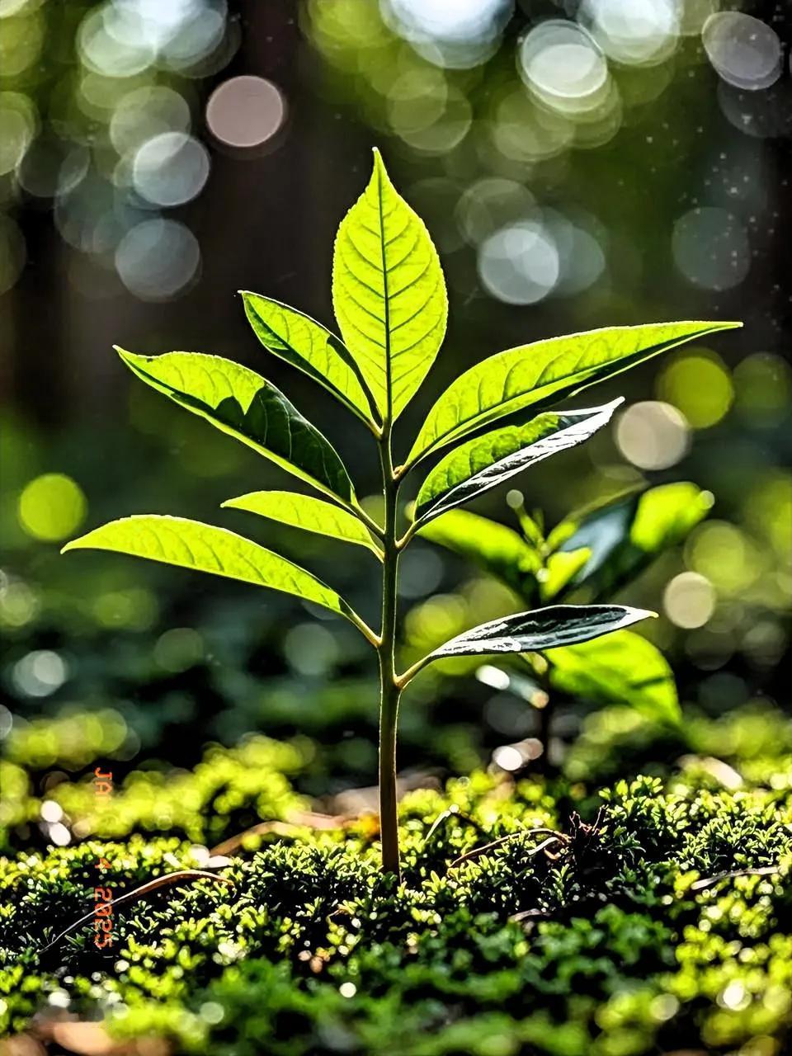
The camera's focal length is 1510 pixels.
Measured from the camera, the large top leaf @ (545, 376) is 32 cm away.
Looking through the camera, the plant stem @ (387, 668) is about 33 cm away.
For the surface at (285, 891) versus the surface at (25, 832), the deeper object is the surface at (25, 832).
Going straight from the large top leaf @ (545, 376) to the surface at (304, 442) covers 5 cm.
